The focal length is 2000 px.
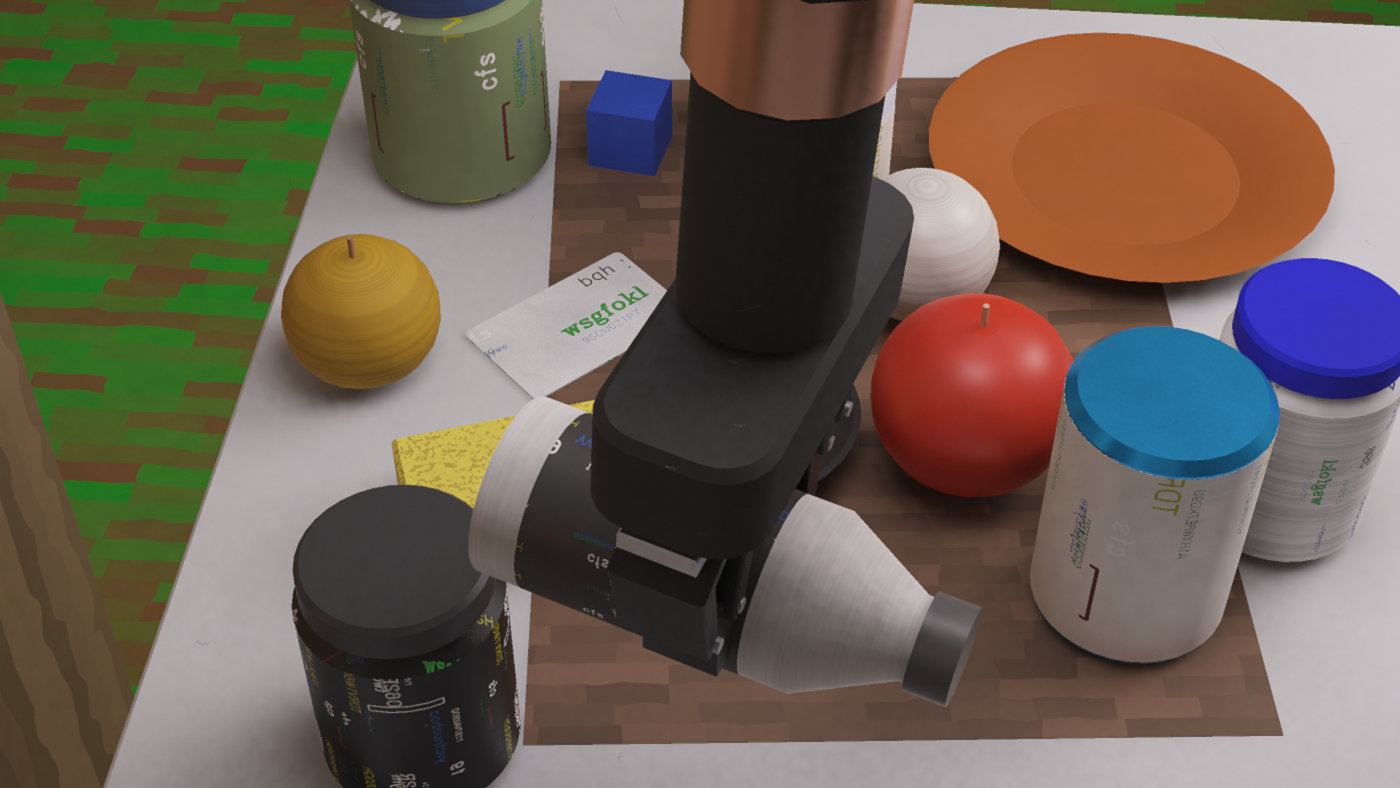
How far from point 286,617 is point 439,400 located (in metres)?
0.126

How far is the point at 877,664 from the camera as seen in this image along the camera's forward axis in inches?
21.99

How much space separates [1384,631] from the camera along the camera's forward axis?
75.8cm

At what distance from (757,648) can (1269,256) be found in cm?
42.4

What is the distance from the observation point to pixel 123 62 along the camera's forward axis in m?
2.473

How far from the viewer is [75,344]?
6.940 ft

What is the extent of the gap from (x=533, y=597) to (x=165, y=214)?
5.308ft

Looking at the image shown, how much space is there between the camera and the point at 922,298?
33.11 inches

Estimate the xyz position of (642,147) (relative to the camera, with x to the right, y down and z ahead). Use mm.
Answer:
(-27, -116, 940)

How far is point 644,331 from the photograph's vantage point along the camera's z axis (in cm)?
49.5

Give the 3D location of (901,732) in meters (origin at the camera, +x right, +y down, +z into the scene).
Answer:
(0.073, 0.123, 0.724)

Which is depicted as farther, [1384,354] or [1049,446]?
[1049,446]

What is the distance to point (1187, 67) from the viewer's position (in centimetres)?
98.9

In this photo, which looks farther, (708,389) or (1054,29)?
(1054,29)

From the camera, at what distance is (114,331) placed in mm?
2130

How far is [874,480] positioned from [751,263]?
0.356 m

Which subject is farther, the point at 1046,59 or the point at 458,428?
the point at 1046,59
